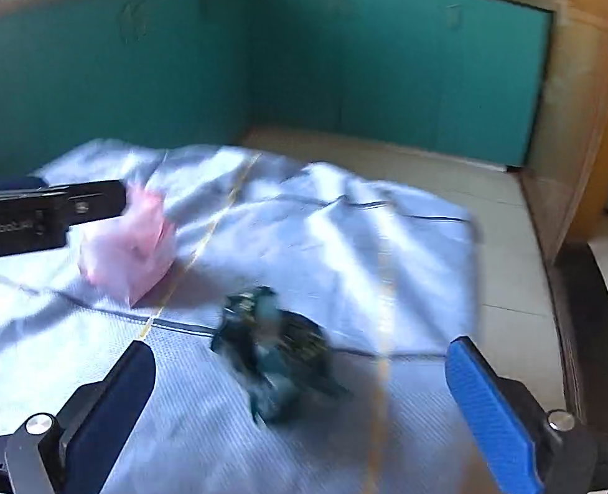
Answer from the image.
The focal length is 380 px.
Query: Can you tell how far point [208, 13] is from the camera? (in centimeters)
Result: 120.0 cm.
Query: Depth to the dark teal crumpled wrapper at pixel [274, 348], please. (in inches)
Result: Approximately 6.8 in.
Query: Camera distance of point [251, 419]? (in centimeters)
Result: Roughly 19.2 cm.
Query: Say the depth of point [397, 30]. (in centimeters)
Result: Depth: 131.8 cm.
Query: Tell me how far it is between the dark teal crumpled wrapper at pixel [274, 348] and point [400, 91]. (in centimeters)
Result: Roughly 152.4 cm.
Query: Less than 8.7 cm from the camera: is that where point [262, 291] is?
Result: No
